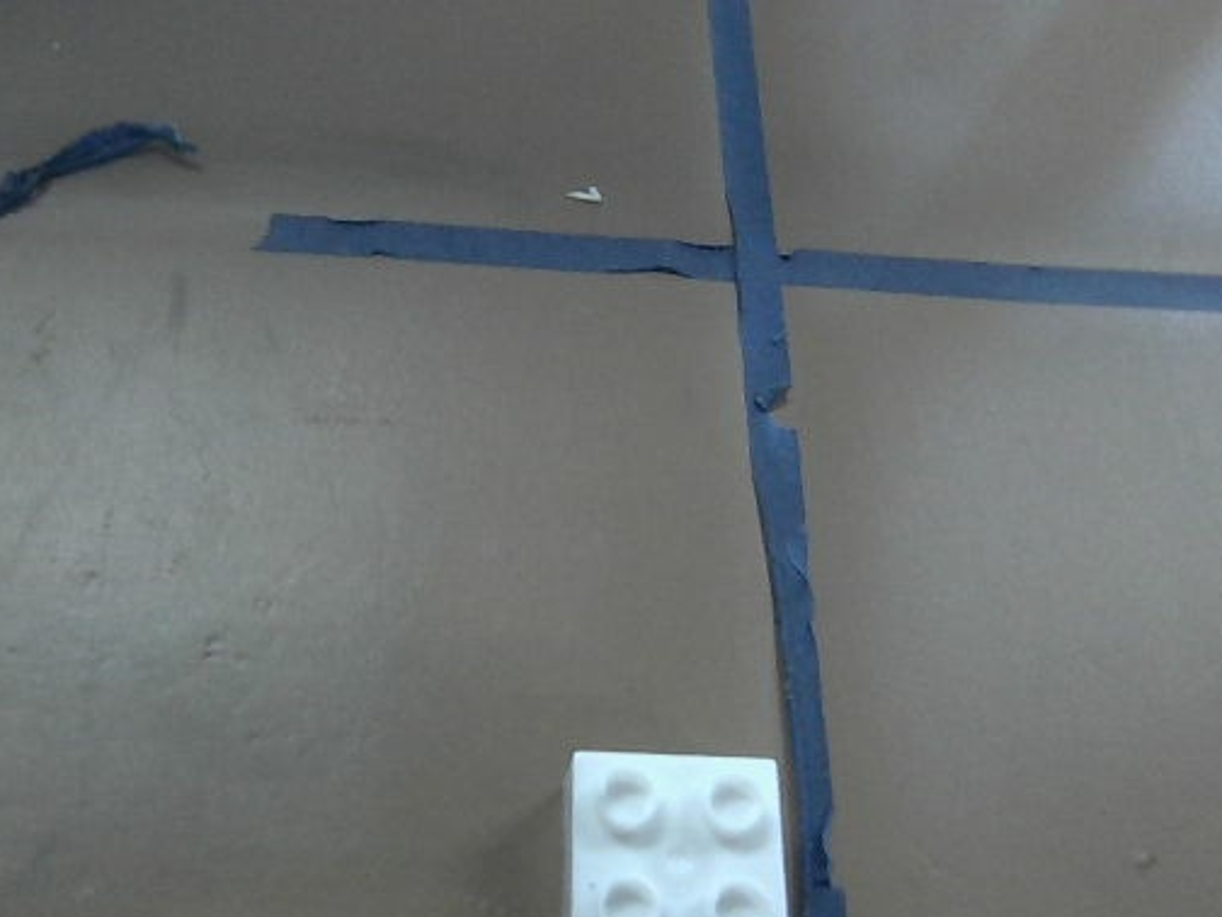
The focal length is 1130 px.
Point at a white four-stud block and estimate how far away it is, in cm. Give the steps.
Location: (675, 838)
Opposite edges: (567, 867), (783, 871)
Size in the image = sqrt((783 - 567)**2 + (871 - 867)**2) = 216 px
Physical size ~ 3.2 cm
Depth = focal length * physical size / size in the image = 1130 * 3.2 / 216 = 16.7 cm
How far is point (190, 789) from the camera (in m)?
0.185
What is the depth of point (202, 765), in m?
0.187
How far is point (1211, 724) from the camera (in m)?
0.205
